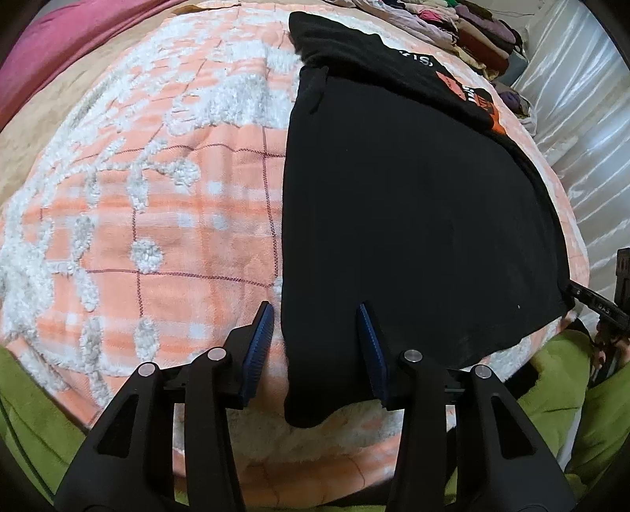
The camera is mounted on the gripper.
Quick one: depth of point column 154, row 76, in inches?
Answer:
6.0 in.
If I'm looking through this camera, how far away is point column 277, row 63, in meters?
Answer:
0.192 m.
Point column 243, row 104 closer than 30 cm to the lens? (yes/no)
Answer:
Yes.
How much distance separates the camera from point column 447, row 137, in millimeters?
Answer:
204 mm.
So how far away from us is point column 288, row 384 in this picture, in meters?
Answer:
0.097 m.
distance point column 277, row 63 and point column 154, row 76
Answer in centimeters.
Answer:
12.9 cm.
